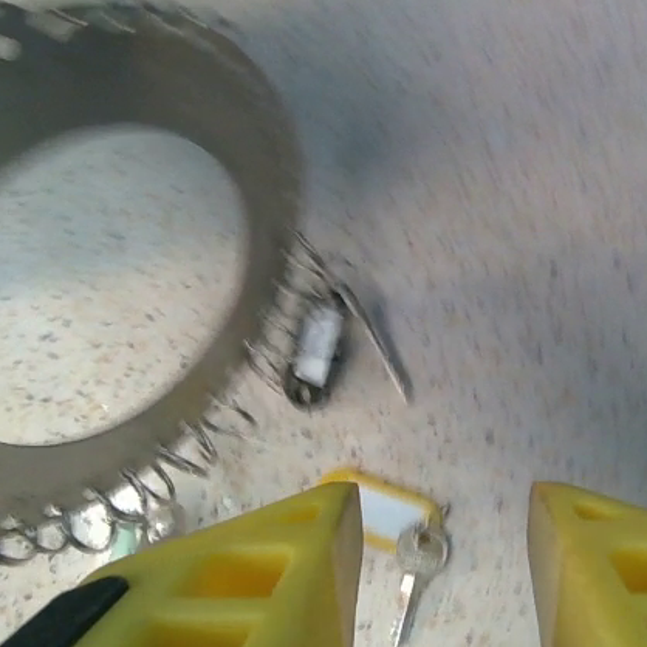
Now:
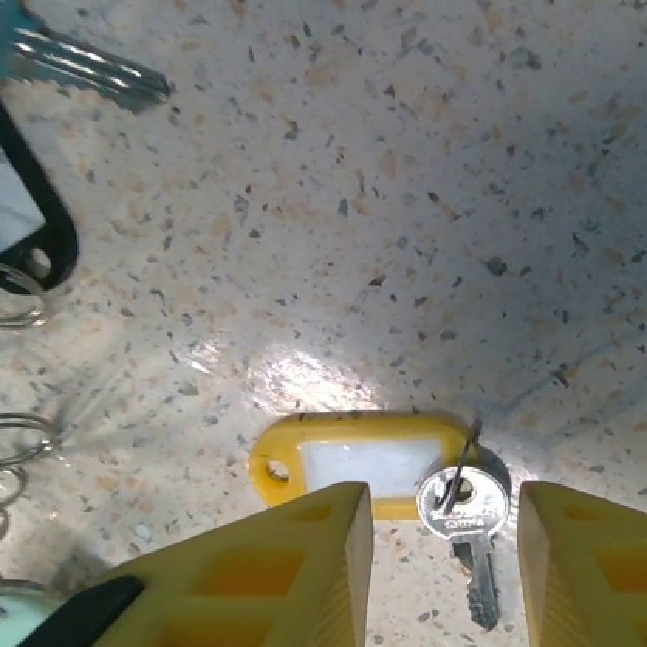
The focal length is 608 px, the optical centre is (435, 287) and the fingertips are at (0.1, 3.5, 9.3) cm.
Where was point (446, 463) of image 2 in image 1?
[422, 525]
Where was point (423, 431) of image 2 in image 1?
[419, 502]
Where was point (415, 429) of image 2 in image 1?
[415, 500]
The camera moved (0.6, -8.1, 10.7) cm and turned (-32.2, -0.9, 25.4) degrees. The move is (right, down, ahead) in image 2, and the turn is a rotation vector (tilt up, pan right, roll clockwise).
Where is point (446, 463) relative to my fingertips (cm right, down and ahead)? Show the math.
In image 1: (422, 525)
Lens distortion: small
Without the rotation = (422, 525) rotated by (32.2, 0.9, -25.4) degrees = (456, 163)
Disparity in y = 163 - 463 = -300 px
Pixels from centre = 163 - 287 = -124 px
Depth = (focal length · move down - pixels from centre · move ahead) / disparity = (608 · (-8.1) - (-124) · 10.7) / (-300) = (-4924.8 - (-1326.8)) / (-300) = -3598 / (-300) = 12.0 cm
Right of the camera = (x - centre x) · depth / focal length = (446 - 435) · 12.0 / 608 = 0.2 cm
Down from the camera = (y - centre y) · depth / focal length = (463 - 287) · 12.0 / 608 = 3.5 cm
Offset = (right, down, depth) - fingertips = (0.2, 3.5, 12.0) - (0.1, 3.5, 9.3) = (0.1, 0.0, 2.7) cm
Between the fingers? no
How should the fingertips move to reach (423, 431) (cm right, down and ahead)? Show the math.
In image 1: (419, 502)
Lens distortion: small
Without the rotation = (419, 502) rotated by (32.2, 0.9, -25.4) degrees = (445, 145)
Disparity in y = 145 - 431 = -286 px
Pixels from centre = 145 - 287 = -142 px
Depth = (focal length · move down - pixels from centre · move ahead) / disparity = (608 · (-8.1) - (-142) · 10.7) / (-286) = (-4924.8 - (-1519.4)) / (-286) = -3405.4 / (-286) = 11.9 cm
Right of the camera = (x - centre x) · depth / focal length = (423 - 435) · 11.9 / 608 = -0.2 cm
Down from the camera = (y - centre y) · depth / focal length = (431 - 287) · 11.9 / 608 = 2.8 cm
Offset = (right, down, depth) - fingertips = (-0.2, 2.8, 11.9) - (0.1, 3.5, 9.3) = (-0.3, -0.7, 2.6) cm
Between the fingers? no
